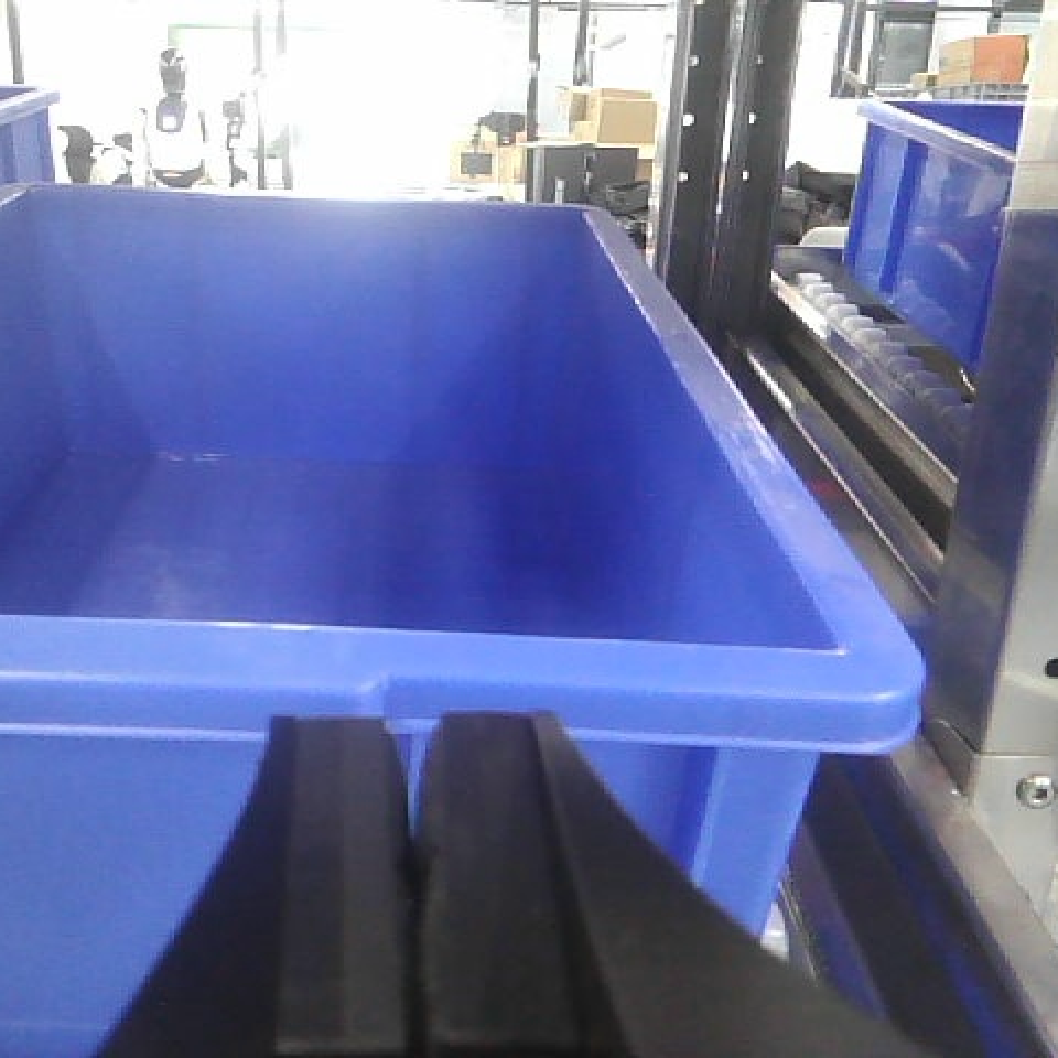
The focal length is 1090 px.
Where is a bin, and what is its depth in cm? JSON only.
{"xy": [935, 170], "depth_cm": 95.5}
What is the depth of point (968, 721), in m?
0.421
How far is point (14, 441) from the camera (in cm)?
60.9
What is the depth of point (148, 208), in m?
0.643
